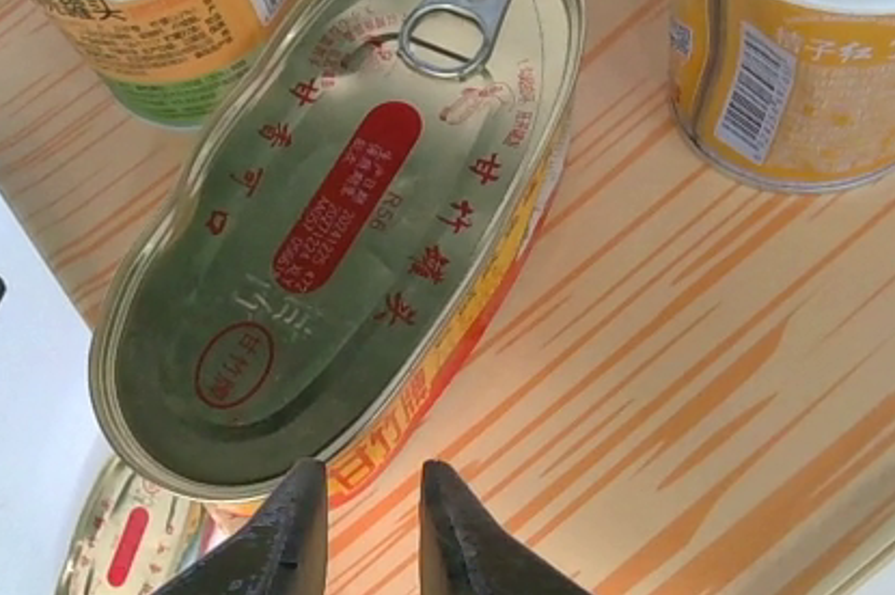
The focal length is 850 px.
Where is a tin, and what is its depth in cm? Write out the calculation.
Pixel: (361, 197)
Opposite edges: (213, 124), (497, 303)
Size in the image = √((497 - 213)² + (303 - 124)²) = 336 px
Physical size ≈ 7.7 cm
Depth = focal length × physical size / size in the image = 850 × 7.7 / 336 = 19.5 cm
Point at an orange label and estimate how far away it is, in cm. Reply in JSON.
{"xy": [801, 98], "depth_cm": 16.8}
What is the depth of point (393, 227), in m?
0.176
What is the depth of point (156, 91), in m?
0.232
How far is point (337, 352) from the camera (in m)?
0.169
